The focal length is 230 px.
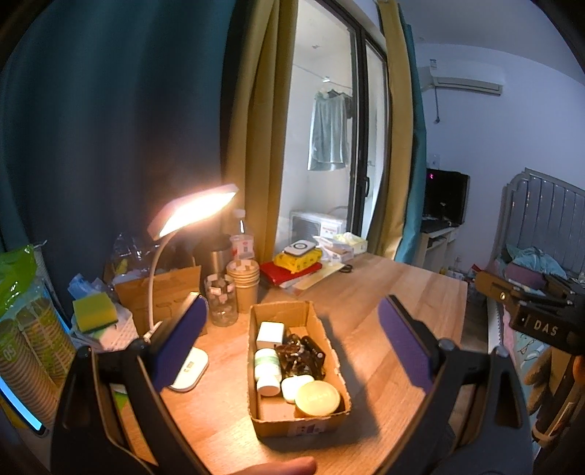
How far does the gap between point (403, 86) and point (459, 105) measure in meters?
1.176

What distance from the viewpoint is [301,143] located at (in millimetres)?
2219

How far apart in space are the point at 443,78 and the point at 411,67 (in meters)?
0.965

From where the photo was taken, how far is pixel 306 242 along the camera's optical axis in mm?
703

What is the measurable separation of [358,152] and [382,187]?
0.847 ft

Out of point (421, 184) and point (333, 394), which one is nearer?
point (333, 394)

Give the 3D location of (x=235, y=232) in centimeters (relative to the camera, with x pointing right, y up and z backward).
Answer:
(-13.9, 0.9, -55.6)

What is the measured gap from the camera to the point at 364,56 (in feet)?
3.459

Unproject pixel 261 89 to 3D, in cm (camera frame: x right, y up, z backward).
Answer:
(-7.9, 39.2, -50.2)

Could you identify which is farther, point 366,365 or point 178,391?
point 366,365

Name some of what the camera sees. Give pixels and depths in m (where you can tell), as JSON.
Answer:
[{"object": "round yellow tin", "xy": [317, 398], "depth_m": 0.227}, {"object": "cardboard box", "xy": [322, 424], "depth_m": 0.206}, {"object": "white earbud case", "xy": [292, 386]}, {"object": "lit white desk lamp", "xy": [189, 212]}, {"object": "glass jar", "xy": [221, 300]}, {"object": "wooden table", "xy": [363, 304], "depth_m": 0.542}]

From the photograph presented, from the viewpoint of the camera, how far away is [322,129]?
1.957m

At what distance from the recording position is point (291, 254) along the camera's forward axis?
2.105ft

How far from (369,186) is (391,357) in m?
1.138

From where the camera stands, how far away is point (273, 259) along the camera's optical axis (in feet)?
2.347

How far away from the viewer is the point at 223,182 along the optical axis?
51.4 cm

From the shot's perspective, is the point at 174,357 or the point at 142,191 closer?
the point at 174,357

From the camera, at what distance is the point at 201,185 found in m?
0.462
